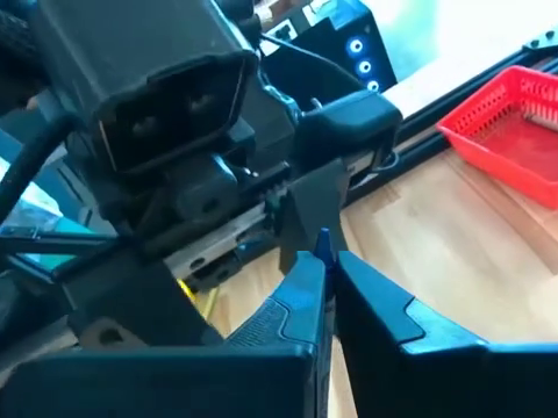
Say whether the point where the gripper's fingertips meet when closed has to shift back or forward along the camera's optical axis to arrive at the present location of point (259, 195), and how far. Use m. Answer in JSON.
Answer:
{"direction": "forward", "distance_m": 0.042}

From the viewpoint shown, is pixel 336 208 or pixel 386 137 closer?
pixel 336 208

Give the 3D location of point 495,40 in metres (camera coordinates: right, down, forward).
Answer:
(0.326, -0.254, 0.542)

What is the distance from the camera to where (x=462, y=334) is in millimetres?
60

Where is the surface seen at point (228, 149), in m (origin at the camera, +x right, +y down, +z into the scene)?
(-0.018, -0.022, 0.137)

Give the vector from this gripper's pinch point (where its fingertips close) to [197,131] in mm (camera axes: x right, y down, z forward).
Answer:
(-43, -44, 16)

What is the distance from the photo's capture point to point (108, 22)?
9.7 centimetres

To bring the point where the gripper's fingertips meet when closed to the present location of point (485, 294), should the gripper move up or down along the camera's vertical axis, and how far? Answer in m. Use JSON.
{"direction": "down", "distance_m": 0.059}

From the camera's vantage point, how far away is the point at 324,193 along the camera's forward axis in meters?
0.138

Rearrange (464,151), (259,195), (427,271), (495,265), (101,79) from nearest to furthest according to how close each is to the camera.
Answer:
(101,79) → (259,195) → (495,265) → (427,271) → (464,151)

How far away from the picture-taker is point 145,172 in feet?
0.416

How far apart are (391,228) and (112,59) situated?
38.4 cm

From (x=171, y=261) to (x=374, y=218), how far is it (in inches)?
13.94

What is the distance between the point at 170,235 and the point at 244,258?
394mm

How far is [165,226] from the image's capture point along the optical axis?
135 millimetres

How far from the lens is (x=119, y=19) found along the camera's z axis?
0.097 m

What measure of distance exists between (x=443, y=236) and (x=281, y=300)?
361mm

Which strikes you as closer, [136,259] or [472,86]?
[136,259]

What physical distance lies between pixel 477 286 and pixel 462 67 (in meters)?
0.360

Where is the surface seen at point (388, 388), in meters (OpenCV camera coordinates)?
(0.019, 0.031, 0.064)

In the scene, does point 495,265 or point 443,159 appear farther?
point 443,159

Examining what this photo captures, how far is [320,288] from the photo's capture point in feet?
0.261

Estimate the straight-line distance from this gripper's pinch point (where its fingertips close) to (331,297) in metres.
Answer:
0.010

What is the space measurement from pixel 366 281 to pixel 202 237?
3.05 inches

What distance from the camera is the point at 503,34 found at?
53.9 centimetres

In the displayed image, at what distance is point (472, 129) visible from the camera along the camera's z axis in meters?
0.426

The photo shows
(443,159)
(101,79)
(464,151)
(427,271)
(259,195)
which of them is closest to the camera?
(101,79)
